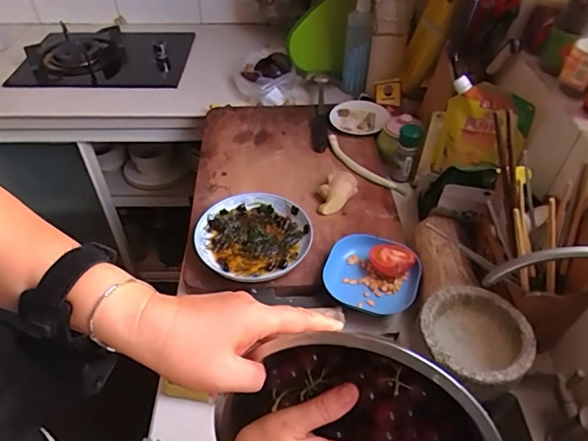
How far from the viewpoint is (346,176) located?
79.4 centimetres

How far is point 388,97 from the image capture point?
0.968 metres

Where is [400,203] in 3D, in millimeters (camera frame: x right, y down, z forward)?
(193, -32, 835)

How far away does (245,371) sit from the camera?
0.303 meters

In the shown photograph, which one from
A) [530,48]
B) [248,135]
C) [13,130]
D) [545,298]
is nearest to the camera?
[545,298]

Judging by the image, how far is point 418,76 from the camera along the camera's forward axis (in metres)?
0.977

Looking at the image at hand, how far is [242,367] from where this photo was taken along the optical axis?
11.96 inches

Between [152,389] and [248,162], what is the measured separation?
45.8 centimetres

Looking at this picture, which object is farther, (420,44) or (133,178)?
(133,178)

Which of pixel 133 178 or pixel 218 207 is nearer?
pixel 218 207

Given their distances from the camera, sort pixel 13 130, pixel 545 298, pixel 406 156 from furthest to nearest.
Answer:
pixel 13 130 → pixel 406 156 → pixel 545 298

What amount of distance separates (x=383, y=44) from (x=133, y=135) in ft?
2.072

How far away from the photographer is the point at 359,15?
1005 mm

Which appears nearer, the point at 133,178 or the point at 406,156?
the point at 406,156

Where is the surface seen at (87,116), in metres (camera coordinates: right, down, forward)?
(-0.521, -0.262, 1.138)

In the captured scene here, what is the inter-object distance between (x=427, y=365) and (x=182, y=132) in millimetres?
917

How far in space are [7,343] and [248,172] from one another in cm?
57.9

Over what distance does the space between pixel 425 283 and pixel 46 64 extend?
1.147 m

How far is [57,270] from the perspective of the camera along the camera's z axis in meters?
0.291

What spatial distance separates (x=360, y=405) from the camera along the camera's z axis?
0.333 metres

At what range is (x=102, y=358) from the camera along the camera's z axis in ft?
1.086

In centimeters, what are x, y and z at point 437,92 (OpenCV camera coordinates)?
(29.3, -26.2, 93.6)

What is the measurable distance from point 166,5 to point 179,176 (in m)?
0.585
